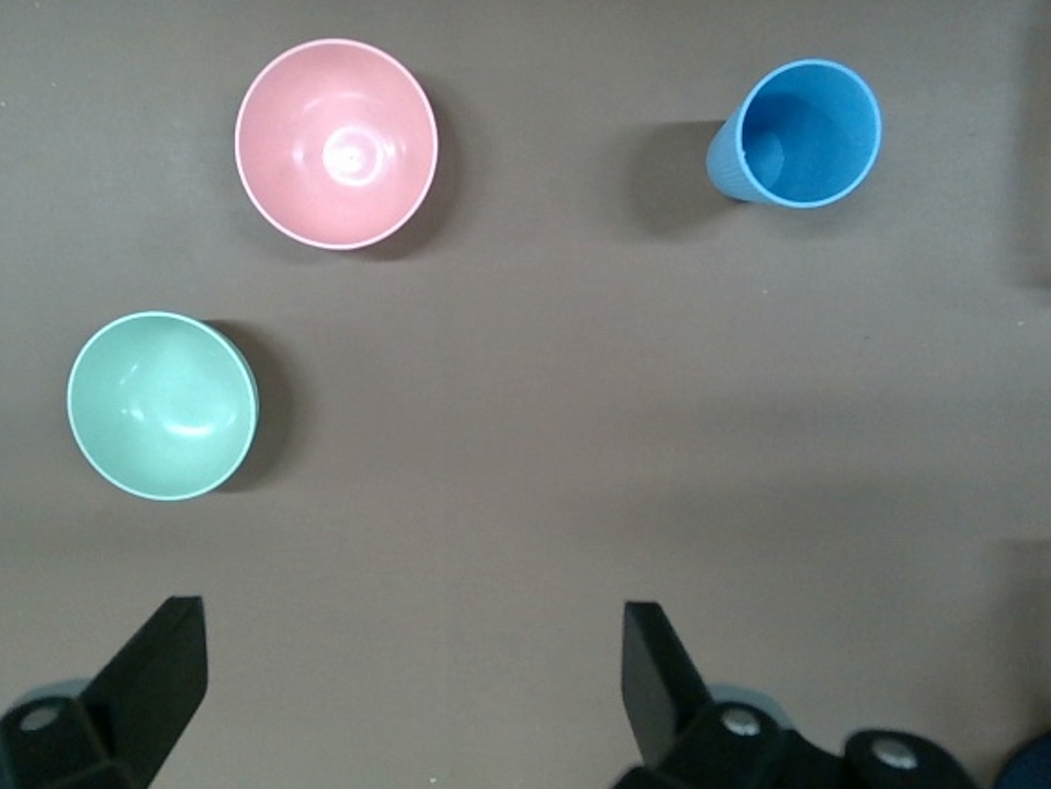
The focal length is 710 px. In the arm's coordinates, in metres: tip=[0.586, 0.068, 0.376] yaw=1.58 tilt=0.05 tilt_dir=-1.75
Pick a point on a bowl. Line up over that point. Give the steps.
Bowl: at (335, 129)
Where the gripper would land: (473, 383)
Error right in the image ≈ -0.098 m
Error up in the image ≈ 0.186 m
Image right, in the arm's axes = (cos(yaw), sin(yaw)) = (cos(1.58), sin(1.58)) = (-0.009, 1.000)
Image up, in the arm's axes = (-sin(yaw), cos(yaw)) = (-1.000, -0.009)
Move = error right × image right + error up × image up = -0.098 × (-0.009, 1.000) + 0.186 × (-1.000, -0.009) = (-0.185, -0.100) m
New position = tip + move = (0.586, 0.068) + (-0.185, -0.100) = (0.401, -0.032) m
Distance to move = √((-0.185)² + (-0.100)²) = 0.210 m
Lined up to begin with (within 0.02 m)? 0.210 ≥ 0.02, so no
